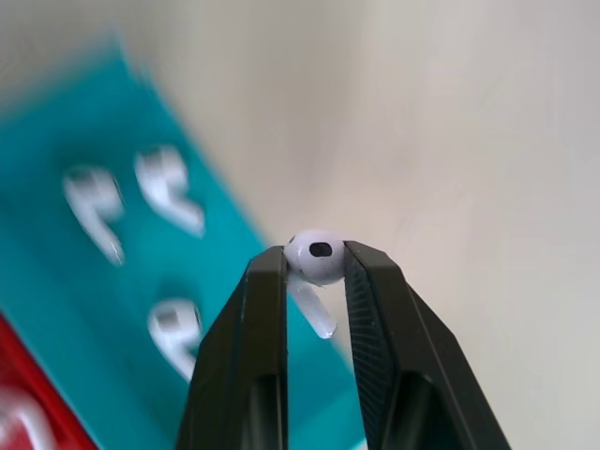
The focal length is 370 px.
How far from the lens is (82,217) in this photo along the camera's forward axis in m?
0.145

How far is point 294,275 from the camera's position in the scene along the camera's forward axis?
0.326 ft

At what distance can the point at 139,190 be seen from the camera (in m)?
0.153

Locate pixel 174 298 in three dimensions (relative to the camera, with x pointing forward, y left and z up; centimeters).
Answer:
(15.3, 5.0, -3.0)

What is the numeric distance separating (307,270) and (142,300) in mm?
88

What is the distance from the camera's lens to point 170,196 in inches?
5.92

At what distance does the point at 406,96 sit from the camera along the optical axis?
16.6cm

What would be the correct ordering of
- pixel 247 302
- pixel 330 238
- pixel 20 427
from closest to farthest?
pixel 247 302 → pixel 330 238 → pixel 20 427

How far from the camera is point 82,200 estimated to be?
0.142m

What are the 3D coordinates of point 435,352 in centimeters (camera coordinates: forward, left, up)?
(6.3, -2.3, -2.1)

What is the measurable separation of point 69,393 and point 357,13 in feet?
0.659

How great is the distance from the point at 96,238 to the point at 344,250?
0.351 feet

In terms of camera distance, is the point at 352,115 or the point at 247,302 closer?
the point at 247,302

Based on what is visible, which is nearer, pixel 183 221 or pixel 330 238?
pixel 330 238

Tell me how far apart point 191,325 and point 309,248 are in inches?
2.95

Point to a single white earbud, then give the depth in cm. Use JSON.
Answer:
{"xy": [317, 262], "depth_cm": 9.7}

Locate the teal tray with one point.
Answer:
(95, 121)

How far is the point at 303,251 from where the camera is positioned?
0.097 m

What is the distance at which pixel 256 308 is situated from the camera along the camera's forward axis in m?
0.069
